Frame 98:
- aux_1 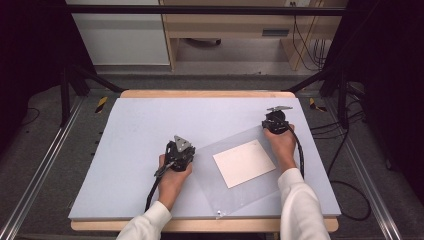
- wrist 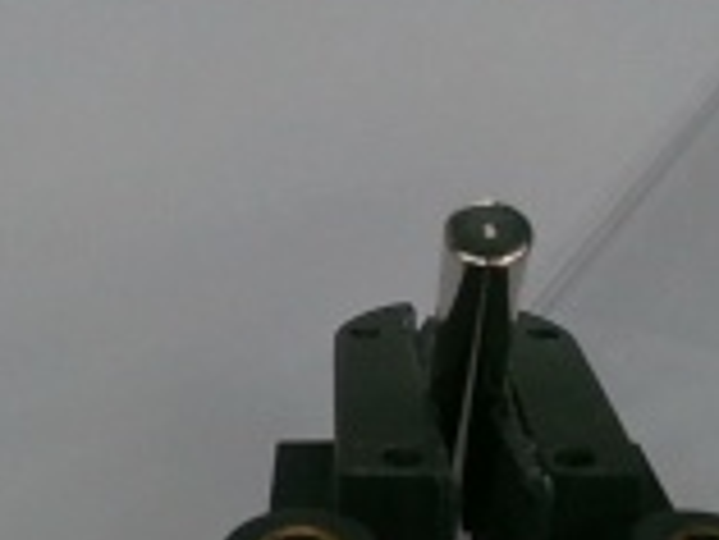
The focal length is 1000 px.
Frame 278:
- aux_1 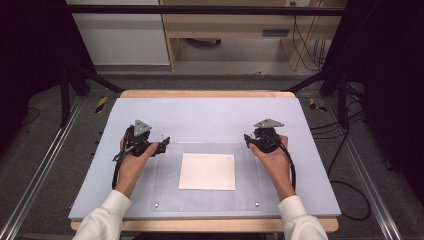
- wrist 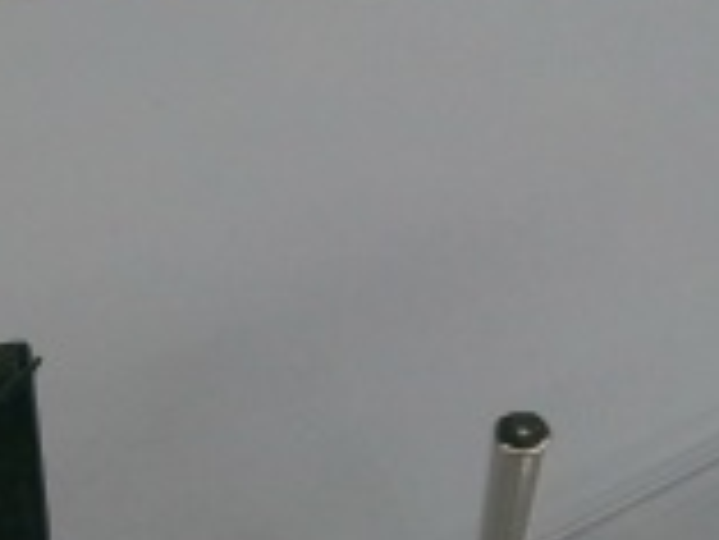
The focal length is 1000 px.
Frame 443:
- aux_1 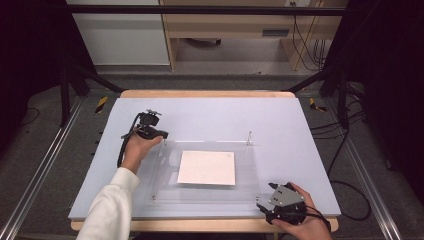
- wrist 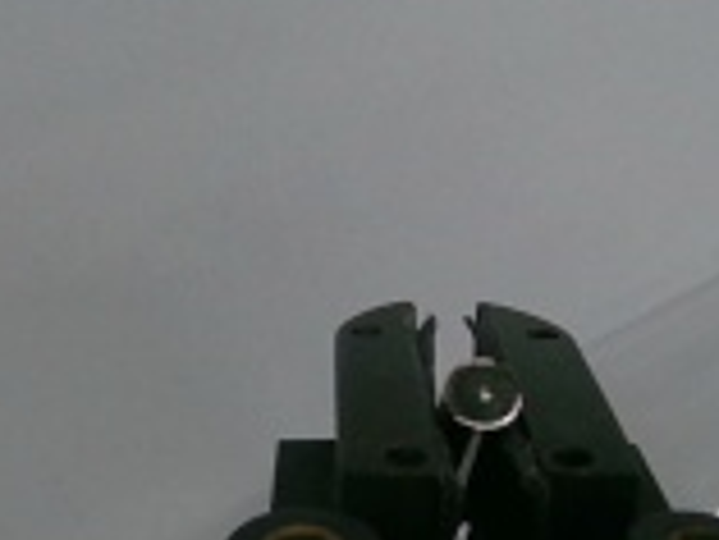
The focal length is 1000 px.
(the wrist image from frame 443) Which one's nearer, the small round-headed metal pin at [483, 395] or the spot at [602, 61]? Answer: The small round-headed metal pin at [483, 395].
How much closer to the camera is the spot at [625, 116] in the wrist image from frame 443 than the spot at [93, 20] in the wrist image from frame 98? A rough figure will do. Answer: 3 centimetres.
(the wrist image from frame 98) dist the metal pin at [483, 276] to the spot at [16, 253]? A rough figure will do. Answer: 10 centimetres.
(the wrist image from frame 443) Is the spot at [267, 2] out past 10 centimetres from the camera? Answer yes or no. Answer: Yes.
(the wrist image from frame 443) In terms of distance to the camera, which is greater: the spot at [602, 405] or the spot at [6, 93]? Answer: The spot at [6, 93].
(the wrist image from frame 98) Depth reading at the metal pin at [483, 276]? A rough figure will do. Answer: 9 centimetres.
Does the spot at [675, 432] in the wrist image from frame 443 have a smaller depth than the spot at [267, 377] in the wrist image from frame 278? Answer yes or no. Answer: Yes.
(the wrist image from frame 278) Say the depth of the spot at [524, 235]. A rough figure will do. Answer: 23 centimetres.
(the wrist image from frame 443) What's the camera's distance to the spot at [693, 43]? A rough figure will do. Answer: 18 centimetres.
